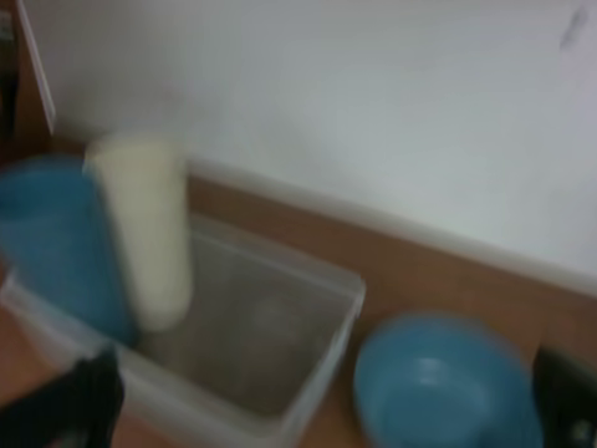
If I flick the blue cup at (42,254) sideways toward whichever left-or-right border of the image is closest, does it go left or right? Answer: Left
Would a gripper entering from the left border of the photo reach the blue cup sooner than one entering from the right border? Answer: Yes
